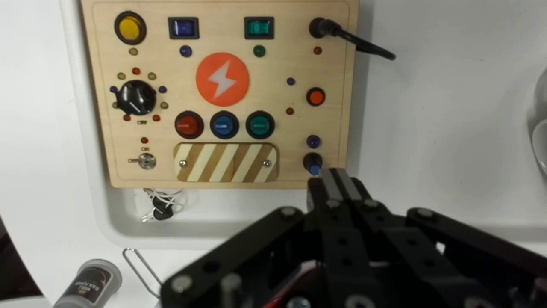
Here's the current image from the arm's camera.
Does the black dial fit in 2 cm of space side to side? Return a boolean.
False

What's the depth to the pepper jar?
30.0 cm.

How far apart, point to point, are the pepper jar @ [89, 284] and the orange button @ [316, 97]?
27.4 cm.

